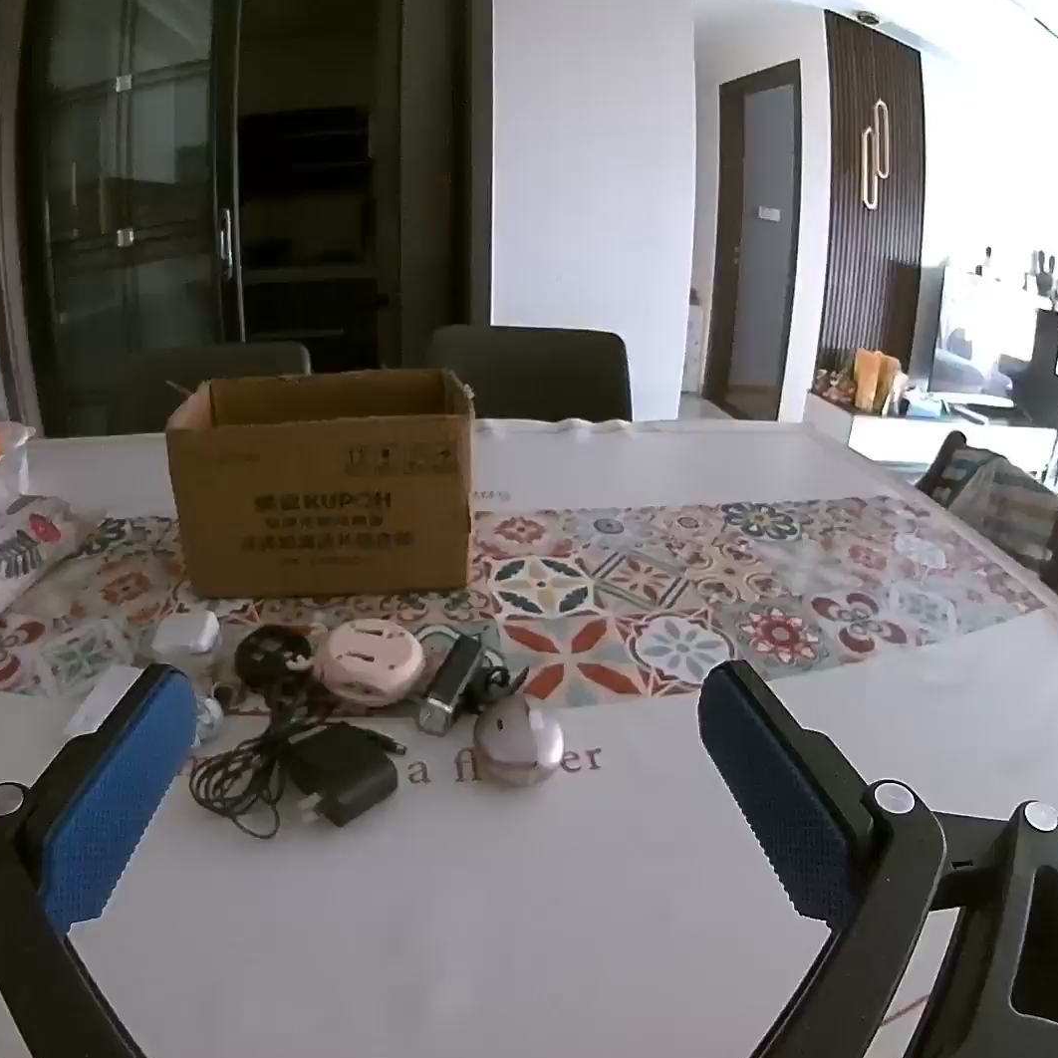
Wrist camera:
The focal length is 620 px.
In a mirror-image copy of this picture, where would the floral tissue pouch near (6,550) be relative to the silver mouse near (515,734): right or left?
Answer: right
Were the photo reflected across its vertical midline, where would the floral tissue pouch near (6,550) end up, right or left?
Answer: right
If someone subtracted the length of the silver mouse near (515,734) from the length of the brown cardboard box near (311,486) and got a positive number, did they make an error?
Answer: no
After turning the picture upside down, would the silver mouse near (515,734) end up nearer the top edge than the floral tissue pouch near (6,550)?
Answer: yes
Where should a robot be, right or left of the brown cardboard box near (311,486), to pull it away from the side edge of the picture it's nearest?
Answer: right
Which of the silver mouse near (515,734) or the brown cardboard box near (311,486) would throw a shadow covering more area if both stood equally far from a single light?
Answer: the brown cardboard box
